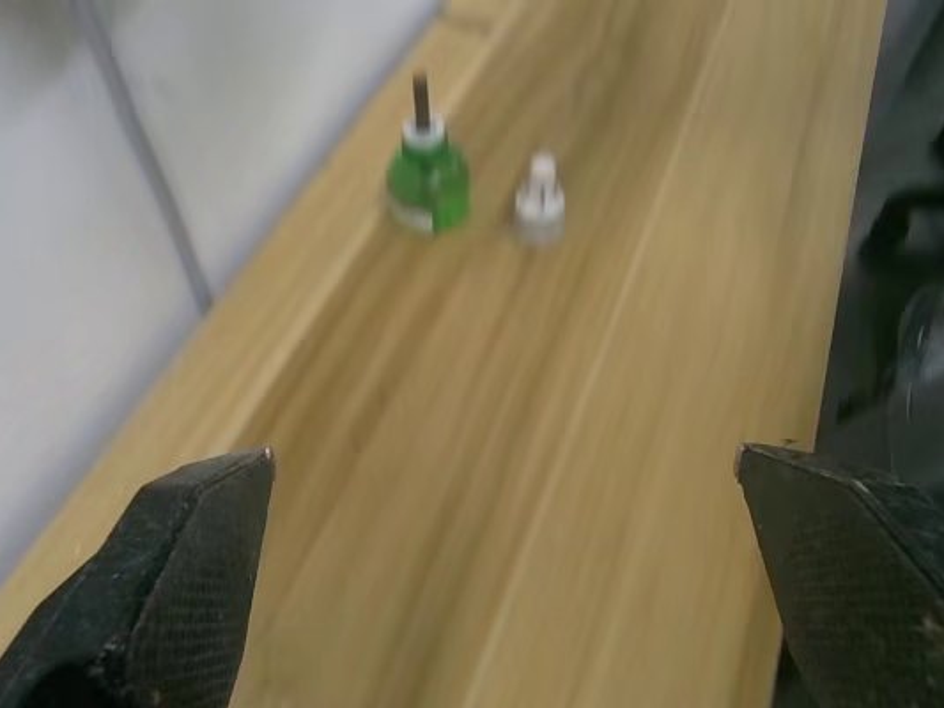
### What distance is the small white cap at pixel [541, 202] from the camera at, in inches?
approximately 14 in

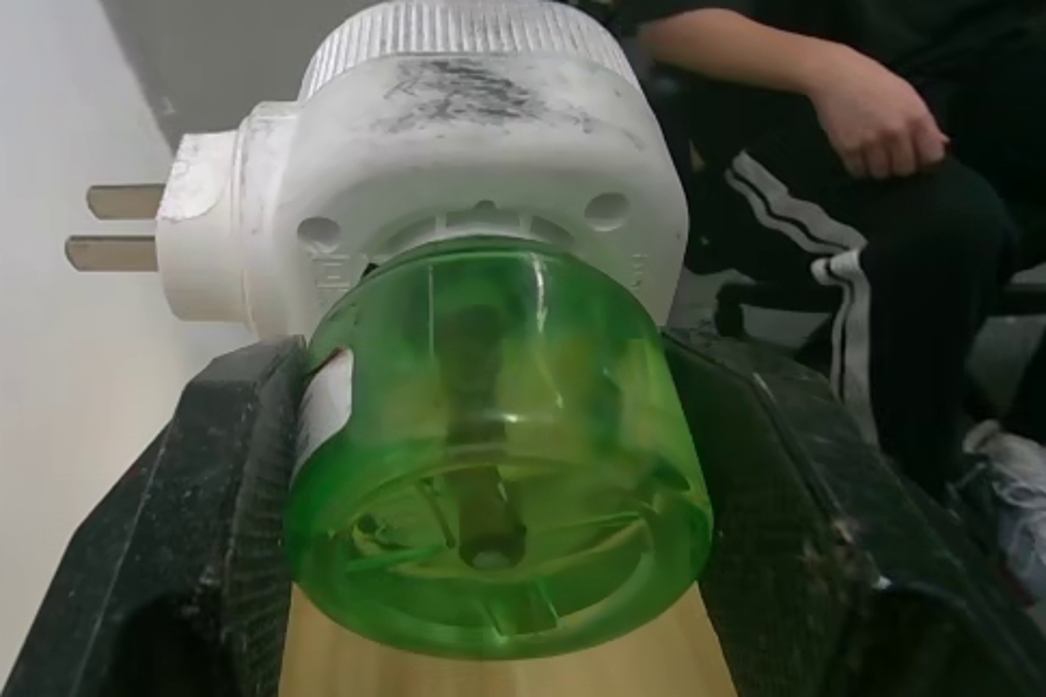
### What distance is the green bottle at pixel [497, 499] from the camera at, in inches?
approximately 3 in

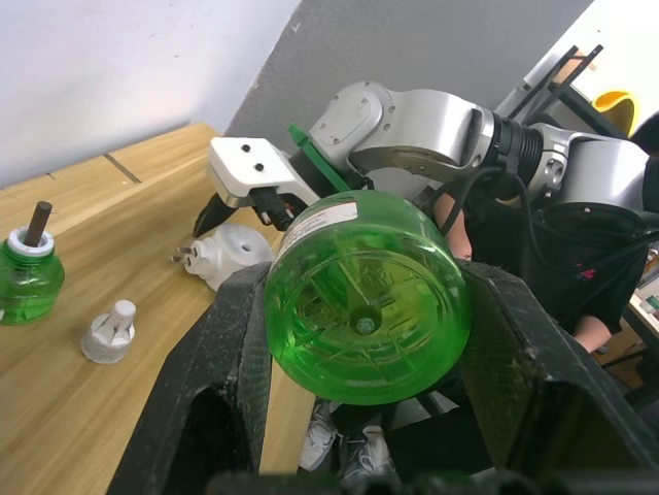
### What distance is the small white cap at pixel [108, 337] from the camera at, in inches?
approximately 9 in

